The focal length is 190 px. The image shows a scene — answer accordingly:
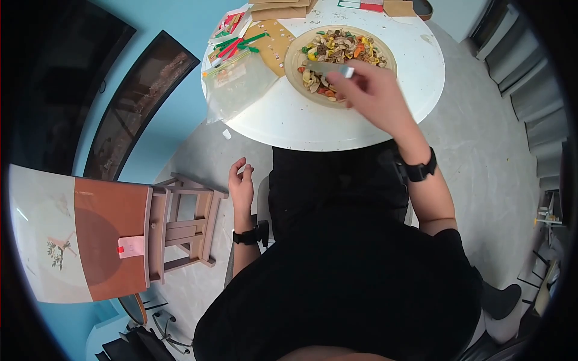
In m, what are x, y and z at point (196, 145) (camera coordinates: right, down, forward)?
(-0.724, -0.278, 1.235)

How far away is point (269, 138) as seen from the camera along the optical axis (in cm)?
45.8

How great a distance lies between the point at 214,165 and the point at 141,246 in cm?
75.4

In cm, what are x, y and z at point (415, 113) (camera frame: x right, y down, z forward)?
(31.9, -18.1, 38.1)

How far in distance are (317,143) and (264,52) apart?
36.1 cm

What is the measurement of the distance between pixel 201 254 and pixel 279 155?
0.955 m

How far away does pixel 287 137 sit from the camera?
44.9 centimetres

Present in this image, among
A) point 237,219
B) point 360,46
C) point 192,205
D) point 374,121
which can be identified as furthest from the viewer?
point 192,205

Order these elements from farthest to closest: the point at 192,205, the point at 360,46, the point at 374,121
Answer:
the point at 192,205 → the point at 360,46 → the point at 374,121

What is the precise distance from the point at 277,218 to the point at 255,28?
70.8 cm

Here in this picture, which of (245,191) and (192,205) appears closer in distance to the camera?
(245,191)

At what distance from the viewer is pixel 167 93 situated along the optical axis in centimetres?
81.7

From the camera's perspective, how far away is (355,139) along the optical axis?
0.413m

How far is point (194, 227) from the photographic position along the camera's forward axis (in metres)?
0.991

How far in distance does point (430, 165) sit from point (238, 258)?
0.471 metres

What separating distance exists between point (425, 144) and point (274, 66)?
454mm

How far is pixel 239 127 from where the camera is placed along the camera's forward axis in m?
0.477

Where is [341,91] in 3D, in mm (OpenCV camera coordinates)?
(65, -122, 219)

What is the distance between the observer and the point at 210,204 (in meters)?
1.080

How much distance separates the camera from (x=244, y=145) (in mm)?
1150

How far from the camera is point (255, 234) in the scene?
46.1 cm

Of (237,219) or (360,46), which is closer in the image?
(360,46)
